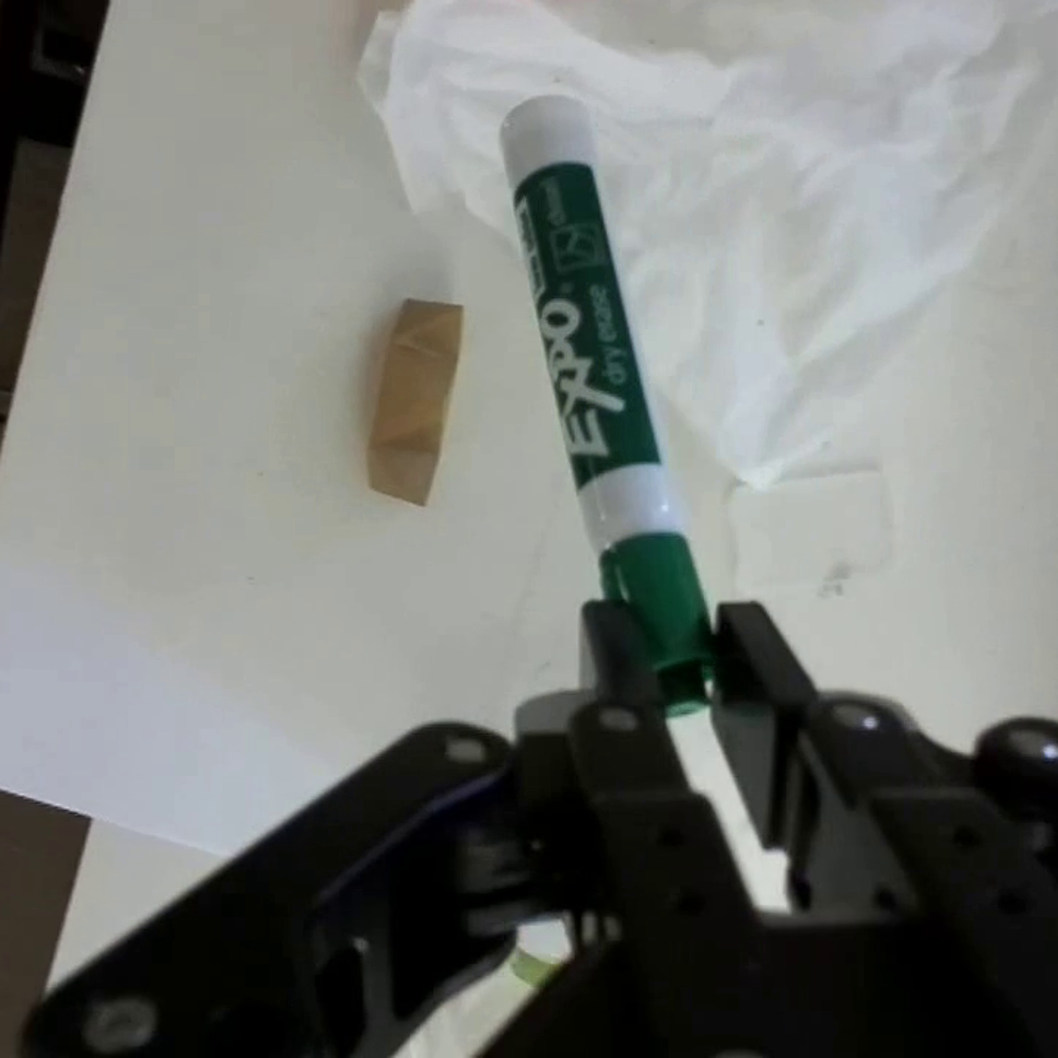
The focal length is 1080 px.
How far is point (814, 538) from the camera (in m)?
0.355
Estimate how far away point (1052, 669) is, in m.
0.359
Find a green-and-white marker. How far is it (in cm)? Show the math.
Position in the image: (597, 338)
Edges: (558, 417), (645, 396)
Apparent size = sqrt((645 - 558)^2 + (417 - 396)^2) = 89 px
Actual size ≈ 1.6 cm
Distance from the camera = focal length * actual size / apparent size = 1080 * 1.6 / 89 = 19.4 cm
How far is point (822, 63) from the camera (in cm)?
33.2
